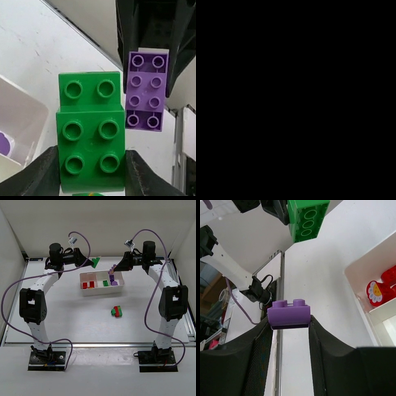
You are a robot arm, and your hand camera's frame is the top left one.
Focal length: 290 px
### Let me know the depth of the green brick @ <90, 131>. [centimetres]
14.4 centimetres.

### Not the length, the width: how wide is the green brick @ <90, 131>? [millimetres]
33 millimetres.

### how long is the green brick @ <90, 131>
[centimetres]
6.1 centimetres.

